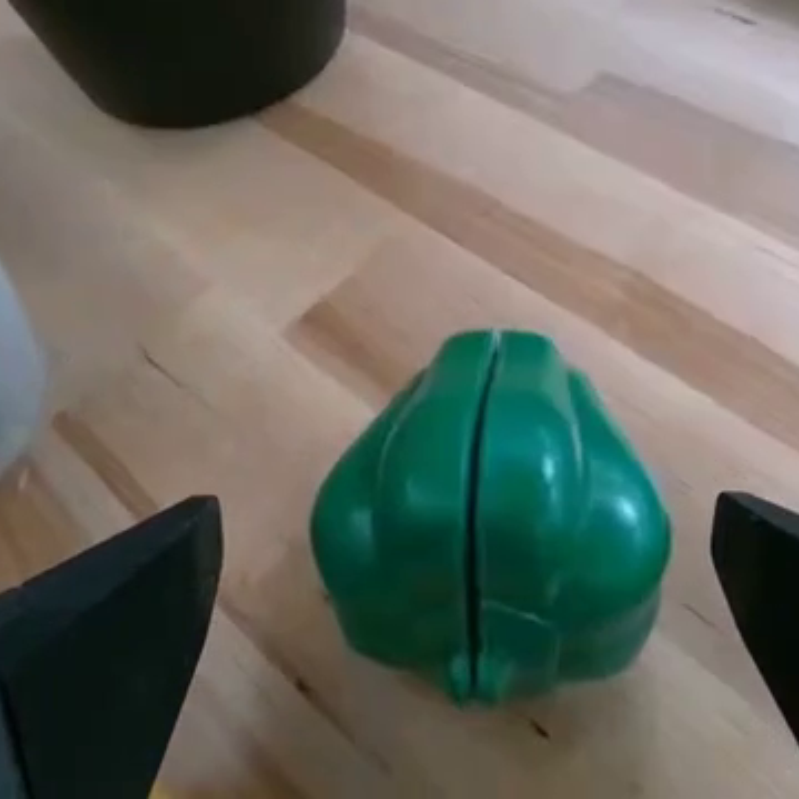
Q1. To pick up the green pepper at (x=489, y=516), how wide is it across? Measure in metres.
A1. Maybe 0.047 m.

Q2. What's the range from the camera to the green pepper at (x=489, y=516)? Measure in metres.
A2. The green pepper at (x=489, y=516) sits about 0.084 m away.

